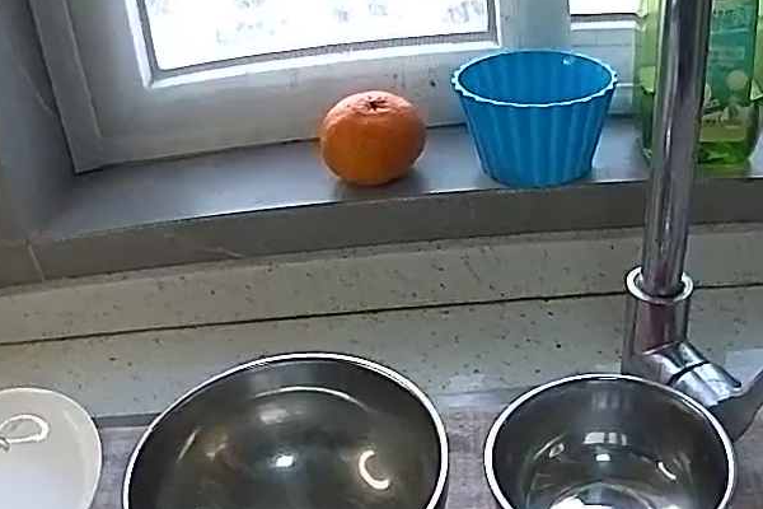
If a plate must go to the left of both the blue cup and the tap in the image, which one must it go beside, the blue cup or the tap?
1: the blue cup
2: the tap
1
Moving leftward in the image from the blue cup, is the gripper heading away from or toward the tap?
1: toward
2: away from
2
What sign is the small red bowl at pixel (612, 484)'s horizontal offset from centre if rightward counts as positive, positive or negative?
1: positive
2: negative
1
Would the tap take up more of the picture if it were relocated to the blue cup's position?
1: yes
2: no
2
